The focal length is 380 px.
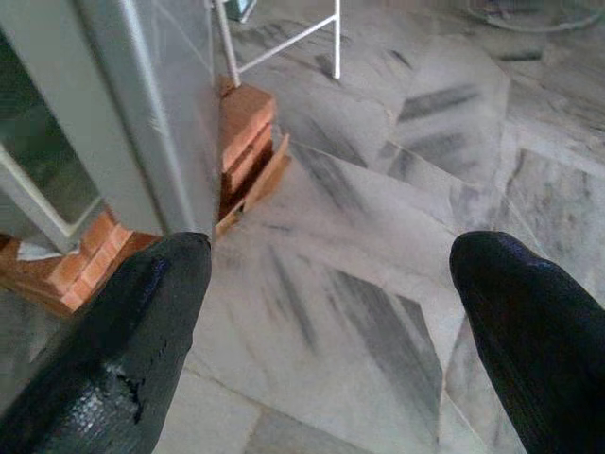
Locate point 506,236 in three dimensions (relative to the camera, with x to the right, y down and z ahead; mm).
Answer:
(48, 3, 91)

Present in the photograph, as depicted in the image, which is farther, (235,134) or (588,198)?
(588,198)

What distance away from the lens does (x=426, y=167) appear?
1.070 m

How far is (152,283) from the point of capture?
0.068 m

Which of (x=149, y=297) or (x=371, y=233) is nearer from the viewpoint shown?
(x=149, y=297)

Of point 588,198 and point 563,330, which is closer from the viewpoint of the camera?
point 563,330

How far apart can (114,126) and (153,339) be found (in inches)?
15.20

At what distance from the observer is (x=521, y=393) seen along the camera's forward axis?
0.071 metres

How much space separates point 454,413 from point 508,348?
31.38 inches

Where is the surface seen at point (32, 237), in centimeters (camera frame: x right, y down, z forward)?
(-40.2, 2.1, 56.3)

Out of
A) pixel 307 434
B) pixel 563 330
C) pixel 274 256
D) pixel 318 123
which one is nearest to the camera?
pixel 563 330

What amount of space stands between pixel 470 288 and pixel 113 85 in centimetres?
35.9

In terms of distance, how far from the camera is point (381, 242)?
0.928 metres

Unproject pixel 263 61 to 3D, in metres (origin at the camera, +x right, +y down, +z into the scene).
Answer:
(-0.131, -0.524, 1.238)

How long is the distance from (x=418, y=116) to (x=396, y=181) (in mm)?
279

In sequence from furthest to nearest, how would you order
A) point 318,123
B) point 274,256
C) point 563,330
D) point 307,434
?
point 318,123 > point 274,256 > point 307,434 > point 563,330

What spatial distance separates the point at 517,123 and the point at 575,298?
4.449 feet

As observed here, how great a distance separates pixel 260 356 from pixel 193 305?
2.385 ft

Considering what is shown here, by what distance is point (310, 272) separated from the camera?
0.870 metres

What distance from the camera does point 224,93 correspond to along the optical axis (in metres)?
0.859

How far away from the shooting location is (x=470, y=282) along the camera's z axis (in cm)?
9.1

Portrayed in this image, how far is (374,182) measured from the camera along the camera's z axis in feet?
3.355

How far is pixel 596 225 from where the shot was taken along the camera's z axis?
1034mm
